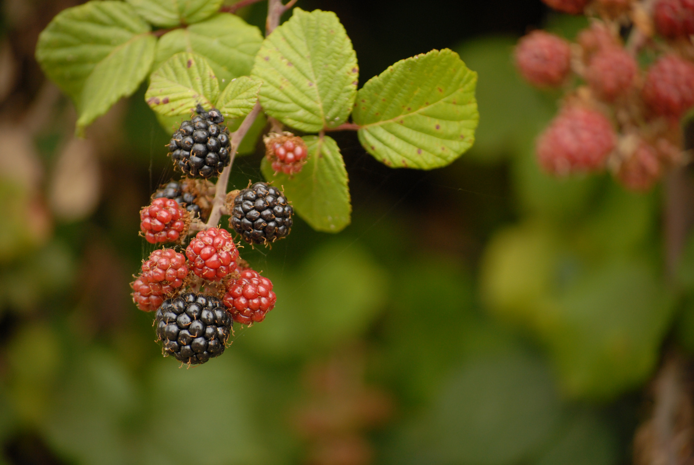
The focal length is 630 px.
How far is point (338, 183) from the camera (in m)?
0.148
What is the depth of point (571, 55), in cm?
19.5
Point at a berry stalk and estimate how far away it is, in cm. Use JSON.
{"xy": [227, 170], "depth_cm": 14.5}
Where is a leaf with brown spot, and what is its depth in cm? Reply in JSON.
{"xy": [420, 111], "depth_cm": 14.8}
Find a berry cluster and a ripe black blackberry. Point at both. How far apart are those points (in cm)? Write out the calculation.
Berry cluster: pixel (211, 252), depth ~ 13.0 cm
Ripe black blackberry: pixel (193, 327), depth ~ 13.0 cm
Difference in the image plane ~ 1.6 cm
Depth difference = 13.0 - 13.0 = 0.0 cm
Straight-line distance = sqrt(difference in the image plane**2 + depth difference**2) = sqrt(1.6**2 + 0.0**2) = 1.6 cm
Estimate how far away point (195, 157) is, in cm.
13.2
